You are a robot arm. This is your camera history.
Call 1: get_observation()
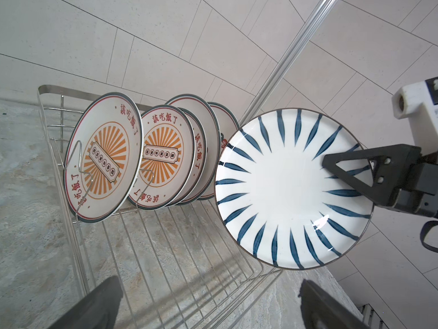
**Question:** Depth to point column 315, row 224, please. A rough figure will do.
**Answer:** 0.26 metres

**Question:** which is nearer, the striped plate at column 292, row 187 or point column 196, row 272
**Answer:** the striped plate at column 292, row 187

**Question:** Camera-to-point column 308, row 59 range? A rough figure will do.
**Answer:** 0.73 metres

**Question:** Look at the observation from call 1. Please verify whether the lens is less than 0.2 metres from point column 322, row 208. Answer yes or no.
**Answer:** no

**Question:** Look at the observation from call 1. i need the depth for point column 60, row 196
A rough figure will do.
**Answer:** 0.28 metres

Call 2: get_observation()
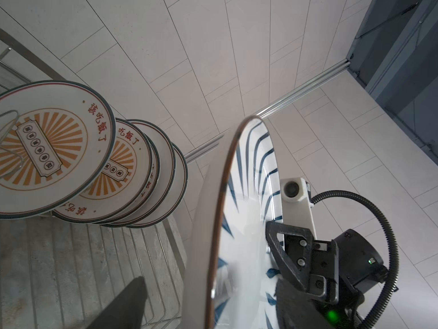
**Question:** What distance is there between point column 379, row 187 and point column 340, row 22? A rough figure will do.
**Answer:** 0.56 metres

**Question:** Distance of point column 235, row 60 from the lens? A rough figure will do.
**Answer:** 0.63 metres

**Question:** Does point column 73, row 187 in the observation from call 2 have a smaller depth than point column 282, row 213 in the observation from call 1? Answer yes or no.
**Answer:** yes

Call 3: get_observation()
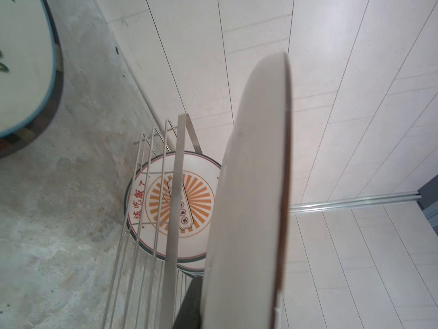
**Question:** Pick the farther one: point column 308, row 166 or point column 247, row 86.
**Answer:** point column 308, row 166

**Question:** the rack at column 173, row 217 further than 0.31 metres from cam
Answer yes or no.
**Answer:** no

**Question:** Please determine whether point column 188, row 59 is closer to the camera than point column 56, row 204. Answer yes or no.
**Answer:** no

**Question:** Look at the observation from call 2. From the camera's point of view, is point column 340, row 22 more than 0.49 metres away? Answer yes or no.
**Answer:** yes

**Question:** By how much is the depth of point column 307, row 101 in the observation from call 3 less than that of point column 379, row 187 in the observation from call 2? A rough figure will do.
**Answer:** 0.20 metres

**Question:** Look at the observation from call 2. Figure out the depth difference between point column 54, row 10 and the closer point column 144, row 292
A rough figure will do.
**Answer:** 0.27 metres

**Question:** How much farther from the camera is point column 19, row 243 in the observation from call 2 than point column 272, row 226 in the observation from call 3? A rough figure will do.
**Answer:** 0.17 metres

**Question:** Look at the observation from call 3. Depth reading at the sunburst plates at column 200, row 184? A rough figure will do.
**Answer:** 0.33 metres

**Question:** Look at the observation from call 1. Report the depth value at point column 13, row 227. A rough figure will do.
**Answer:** 0.24 metres

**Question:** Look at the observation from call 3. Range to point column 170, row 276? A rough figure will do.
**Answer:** 0.18 metres

